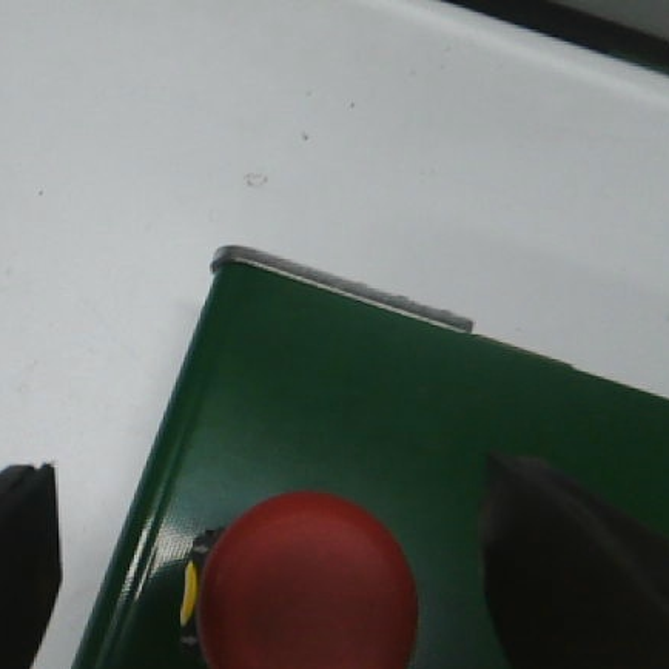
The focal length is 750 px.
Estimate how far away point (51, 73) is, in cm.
32.2
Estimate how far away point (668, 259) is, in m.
0.32
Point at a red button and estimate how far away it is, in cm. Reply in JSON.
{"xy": [307, 609], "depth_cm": 12.6}
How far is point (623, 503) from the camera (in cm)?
21.6
